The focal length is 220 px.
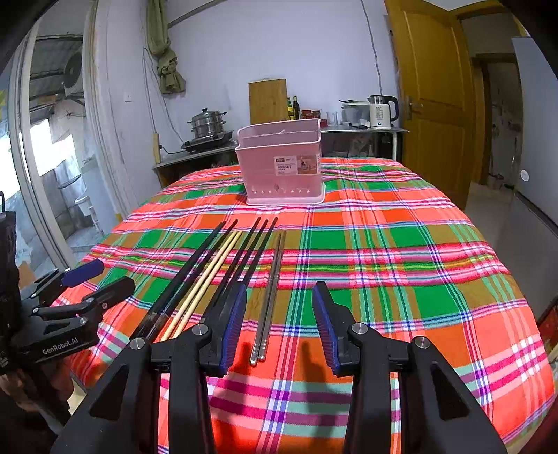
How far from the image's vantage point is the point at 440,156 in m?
1.27

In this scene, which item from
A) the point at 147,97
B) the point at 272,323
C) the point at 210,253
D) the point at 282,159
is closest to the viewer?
the point at 272,323

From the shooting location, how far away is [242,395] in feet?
0.40

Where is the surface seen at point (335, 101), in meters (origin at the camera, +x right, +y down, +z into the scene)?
(0.475, -1.089, 1.475)

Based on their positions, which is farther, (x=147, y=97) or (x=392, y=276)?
(x=147, y=97)

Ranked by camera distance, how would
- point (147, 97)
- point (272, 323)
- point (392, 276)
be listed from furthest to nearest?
point (147, 97) > point (392, 276) > point (272, 323)

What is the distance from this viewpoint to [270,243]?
28.4cm

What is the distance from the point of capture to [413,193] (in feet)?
1.13

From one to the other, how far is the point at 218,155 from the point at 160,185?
1.720ft

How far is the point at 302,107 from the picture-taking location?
1.53 meters

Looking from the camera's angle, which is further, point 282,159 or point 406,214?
point 282,159

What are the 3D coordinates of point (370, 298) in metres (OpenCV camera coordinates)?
(0.087, 0.060, 0.182)

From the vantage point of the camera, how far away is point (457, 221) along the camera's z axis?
0.24 m

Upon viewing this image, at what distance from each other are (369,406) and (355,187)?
0.41 metres

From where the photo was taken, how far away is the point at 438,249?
0.21 meters

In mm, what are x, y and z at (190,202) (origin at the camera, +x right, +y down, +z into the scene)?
(-197, -73, 459)

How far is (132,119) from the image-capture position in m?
1.07

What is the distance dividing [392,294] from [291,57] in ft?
6.13

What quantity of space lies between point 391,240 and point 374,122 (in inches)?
51.07

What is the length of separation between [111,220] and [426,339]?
213.2 centimetres

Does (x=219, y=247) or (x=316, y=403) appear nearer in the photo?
(x=316, y=403)

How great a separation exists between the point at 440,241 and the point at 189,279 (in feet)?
1.07

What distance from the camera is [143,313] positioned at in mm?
200
